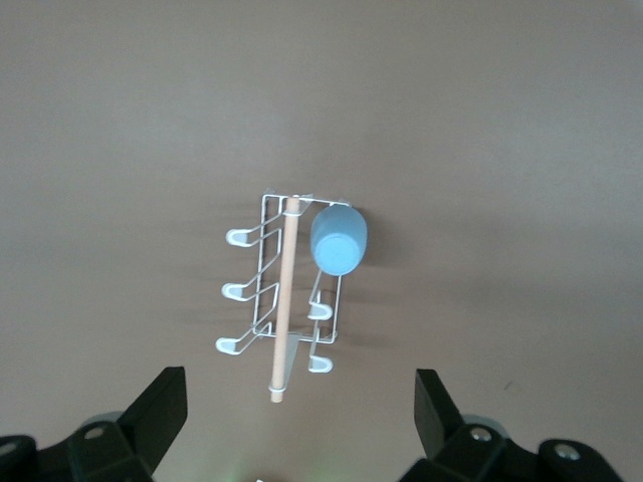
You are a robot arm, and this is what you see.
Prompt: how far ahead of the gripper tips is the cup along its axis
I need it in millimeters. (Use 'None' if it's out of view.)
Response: 284

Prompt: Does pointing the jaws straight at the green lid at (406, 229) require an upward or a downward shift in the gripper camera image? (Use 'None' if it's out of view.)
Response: None

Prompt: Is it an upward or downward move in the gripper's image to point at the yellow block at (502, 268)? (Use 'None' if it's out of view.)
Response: None

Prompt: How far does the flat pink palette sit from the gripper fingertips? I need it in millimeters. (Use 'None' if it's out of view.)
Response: None

